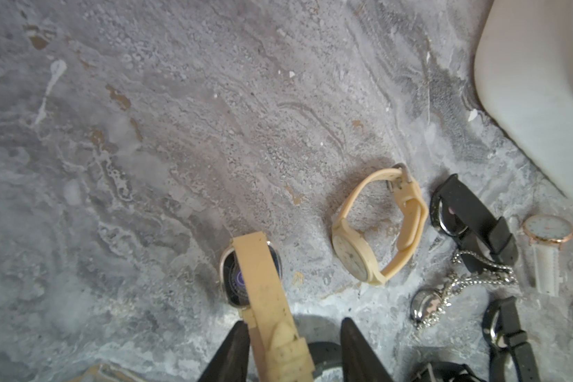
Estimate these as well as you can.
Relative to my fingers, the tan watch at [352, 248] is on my right.
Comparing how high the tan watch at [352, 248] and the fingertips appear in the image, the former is higher.
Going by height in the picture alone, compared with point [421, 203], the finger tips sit lower.
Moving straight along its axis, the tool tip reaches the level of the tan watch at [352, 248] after 3.7 cm.
